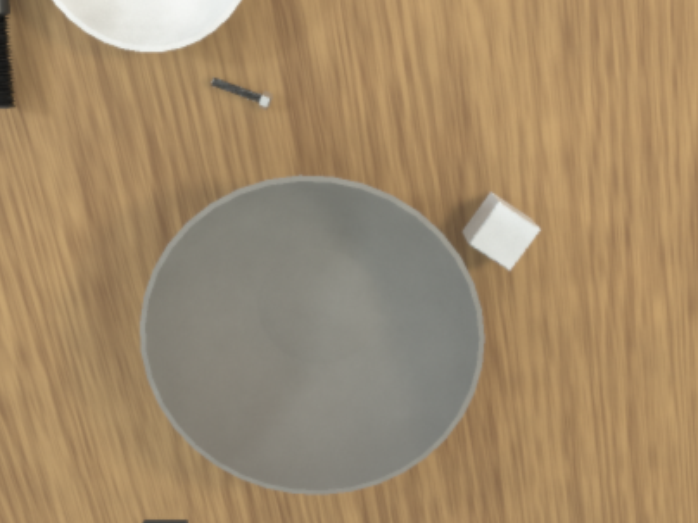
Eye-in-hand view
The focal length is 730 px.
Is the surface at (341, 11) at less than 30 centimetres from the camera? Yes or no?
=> no
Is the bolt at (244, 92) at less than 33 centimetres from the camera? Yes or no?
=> no
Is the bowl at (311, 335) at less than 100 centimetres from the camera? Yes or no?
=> yes
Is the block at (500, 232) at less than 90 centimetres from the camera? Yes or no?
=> yes
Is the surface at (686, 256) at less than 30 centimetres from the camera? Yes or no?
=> no
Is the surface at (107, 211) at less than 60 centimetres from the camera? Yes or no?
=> yes
